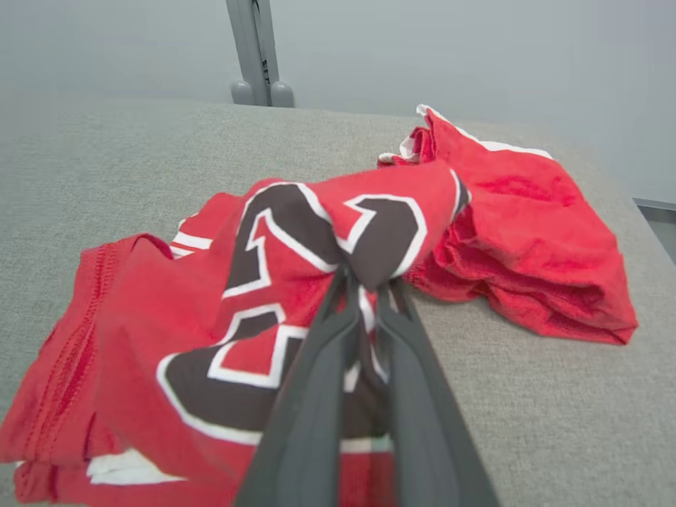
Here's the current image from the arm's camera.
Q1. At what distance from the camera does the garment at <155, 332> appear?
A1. 0.121 m

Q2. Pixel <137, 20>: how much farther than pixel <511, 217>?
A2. 0.371 m

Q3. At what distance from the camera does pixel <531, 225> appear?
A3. 0.194 m

